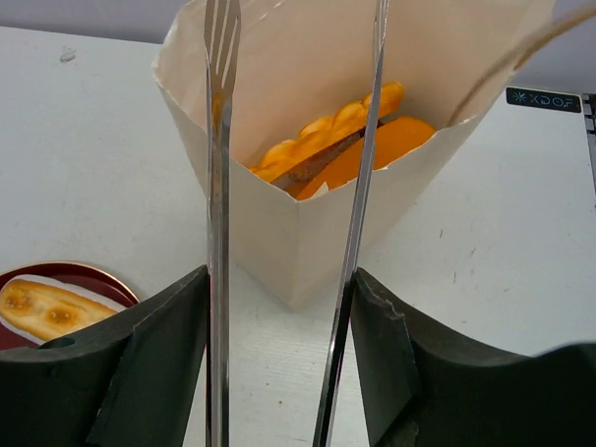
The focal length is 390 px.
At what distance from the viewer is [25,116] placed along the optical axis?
0.600 metres

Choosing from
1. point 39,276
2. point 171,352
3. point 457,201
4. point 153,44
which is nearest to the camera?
point 171,352

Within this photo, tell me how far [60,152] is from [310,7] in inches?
17.55

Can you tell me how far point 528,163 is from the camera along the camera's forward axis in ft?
1.799

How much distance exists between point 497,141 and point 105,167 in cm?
57.3

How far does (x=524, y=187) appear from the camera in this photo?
0.532 m

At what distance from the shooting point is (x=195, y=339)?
123 millimetres

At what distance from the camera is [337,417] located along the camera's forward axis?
417 mm

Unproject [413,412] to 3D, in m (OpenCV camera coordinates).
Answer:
(0.021, 0.035, 0.070)

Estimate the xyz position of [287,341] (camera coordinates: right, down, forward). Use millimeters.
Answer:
(-12, 140, 452)

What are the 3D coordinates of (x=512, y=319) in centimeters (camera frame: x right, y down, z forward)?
(25.9, 11.6, 45.7)

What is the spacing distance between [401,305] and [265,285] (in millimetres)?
370

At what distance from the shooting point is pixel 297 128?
43.5 centimetres

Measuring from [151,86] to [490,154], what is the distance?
1.736ft

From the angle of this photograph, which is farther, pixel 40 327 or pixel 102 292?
pixel 102 292

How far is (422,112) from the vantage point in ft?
1.443

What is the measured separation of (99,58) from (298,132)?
43.2 centimetres

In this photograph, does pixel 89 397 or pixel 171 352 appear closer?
pixel 89 397

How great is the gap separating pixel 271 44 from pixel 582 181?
480 millimetres

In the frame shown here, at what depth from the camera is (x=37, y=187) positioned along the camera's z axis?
54.7 centimetres

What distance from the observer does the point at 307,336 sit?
454 mm

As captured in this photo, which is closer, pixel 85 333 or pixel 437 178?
pixel 85 333

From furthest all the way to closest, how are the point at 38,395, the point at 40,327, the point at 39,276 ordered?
1. the point at 39,276
2. the point at 40,327
3. the point at 38,395
